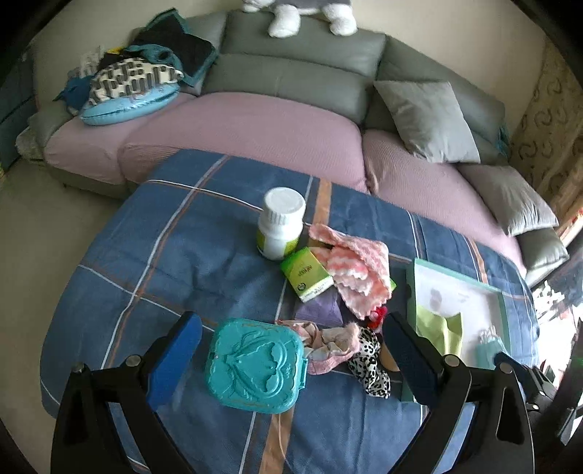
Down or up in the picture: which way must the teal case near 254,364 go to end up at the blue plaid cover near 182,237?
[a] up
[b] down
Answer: a
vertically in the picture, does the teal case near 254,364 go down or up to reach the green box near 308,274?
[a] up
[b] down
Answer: a
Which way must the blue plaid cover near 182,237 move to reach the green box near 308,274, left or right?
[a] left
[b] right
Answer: b
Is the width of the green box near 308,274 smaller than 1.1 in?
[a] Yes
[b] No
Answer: b
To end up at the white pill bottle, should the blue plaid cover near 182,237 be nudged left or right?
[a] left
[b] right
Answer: b
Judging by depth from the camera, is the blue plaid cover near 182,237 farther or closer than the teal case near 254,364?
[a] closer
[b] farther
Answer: b
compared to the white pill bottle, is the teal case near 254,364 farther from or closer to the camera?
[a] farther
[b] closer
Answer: b
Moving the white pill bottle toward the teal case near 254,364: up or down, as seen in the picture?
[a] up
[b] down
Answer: b
